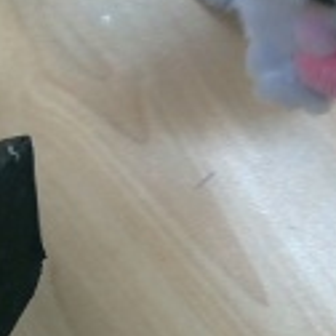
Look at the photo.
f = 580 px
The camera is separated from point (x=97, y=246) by 20.3 cm.
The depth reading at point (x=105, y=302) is 20.3 cm.
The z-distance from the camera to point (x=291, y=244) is 21.0 cm.
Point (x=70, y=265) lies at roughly 20.2 cm from the camera.
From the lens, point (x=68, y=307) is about 20.2 cm away.
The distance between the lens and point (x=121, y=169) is 20.4 cm.
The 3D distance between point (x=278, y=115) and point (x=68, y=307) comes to 10.0 cm.
